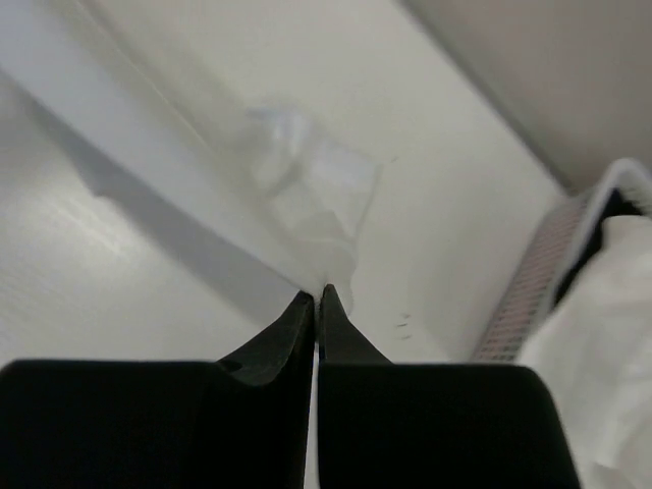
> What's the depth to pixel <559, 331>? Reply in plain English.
The depth is 31.7 centimeters.
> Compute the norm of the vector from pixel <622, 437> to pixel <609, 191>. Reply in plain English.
25.7 centimeters
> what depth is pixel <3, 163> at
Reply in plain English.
Roughly 29.6 centimeters from the viewpoint.
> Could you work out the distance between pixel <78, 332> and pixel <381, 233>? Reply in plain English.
Approximately 28.6 centimeters.
